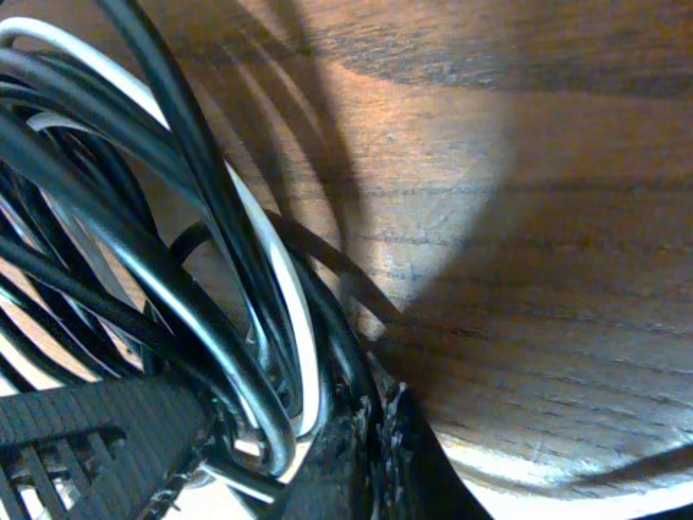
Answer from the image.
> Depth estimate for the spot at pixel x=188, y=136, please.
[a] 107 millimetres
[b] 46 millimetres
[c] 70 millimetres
c
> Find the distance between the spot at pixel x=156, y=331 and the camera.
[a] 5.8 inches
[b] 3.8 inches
b
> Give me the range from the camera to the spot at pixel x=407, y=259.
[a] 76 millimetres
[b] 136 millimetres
a
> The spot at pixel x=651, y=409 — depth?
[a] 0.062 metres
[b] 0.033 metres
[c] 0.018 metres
a
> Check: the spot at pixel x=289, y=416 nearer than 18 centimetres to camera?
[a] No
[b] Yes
b
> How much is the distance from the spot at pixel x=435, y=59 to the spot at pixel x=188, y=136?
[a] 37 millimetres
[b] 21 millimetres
a
